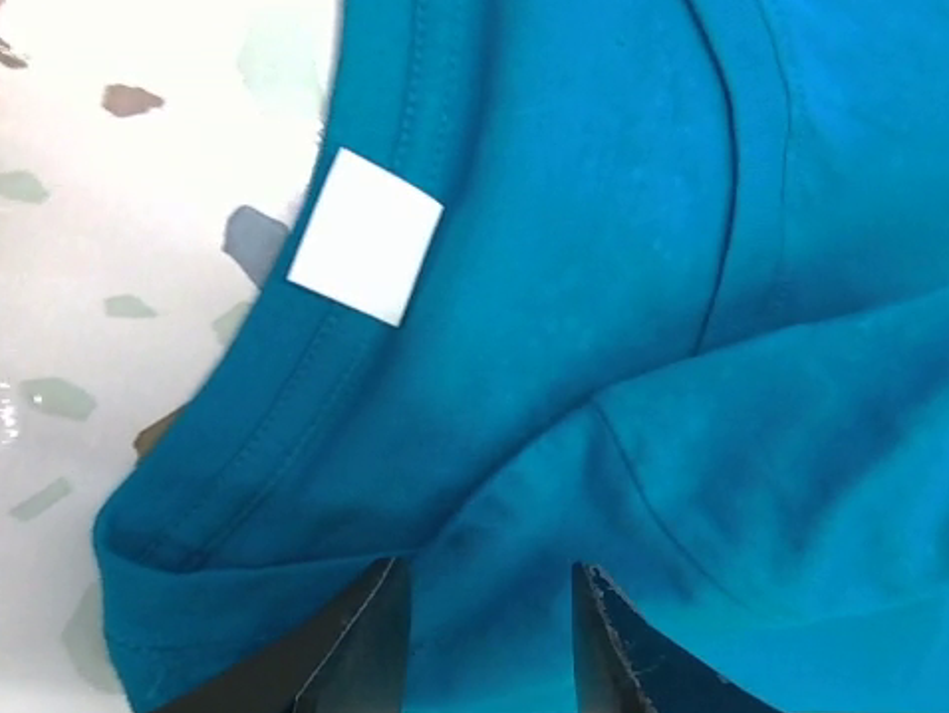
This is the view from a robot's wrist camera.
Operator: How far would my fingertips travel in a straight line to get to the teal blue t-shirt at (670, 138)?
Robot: 0.104 m.
